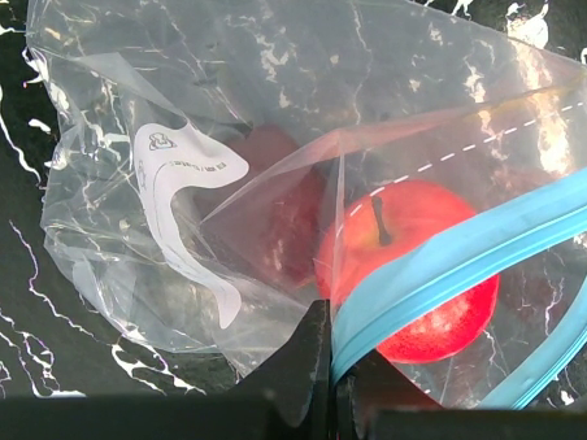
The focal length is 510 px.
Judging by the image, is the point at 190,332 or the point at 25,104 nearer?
the point at 25,104

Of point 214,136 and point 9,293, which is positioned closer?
point 214,136

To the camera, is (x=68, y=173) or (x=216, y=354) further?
(x=216, y=354)

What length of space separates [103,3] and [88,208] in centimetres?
11.0

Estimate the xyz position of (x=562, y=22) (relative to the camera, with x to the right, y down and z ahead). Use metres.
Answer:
(0.160, -0.117, 0.291)

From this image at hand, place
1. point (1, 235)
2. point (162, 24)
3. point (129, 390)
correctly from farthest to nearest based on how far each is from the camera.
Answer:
point (129, 390) → point (1, 235) → point (162, 24)

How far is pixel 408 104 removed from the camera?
299 millimetres

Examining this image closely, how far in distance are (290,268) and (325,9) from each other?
14.5 centimetres

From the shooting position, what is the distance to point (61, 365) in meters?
0.32

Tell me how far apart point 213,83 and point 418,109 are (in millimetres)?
119

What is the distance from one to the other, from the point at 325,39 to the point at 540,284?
0.21 m

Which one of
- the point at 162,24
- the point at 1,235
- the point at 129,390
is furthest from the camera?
the point at 129,390

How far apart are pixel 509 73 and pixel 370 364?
258 mm

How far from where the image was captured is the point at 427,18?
288 mm

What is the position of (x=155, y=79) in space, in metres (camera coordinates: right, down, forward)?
(-0.074, -0.076, 0.287)

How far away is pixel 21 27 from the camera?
0.28 metres

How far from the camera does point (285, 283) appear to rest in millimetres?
286

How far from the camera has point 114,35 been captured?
0.927 ft

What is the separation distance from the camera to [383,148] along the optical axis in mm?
298

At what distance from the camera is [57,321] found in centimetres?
31.7

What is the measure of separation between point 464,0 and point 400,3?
37 millimetres

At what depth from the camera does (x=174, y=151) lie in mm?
288

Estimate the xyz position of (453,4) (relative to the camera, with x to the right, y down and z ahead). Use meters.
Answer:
(0.092, -0.123, 0.287)
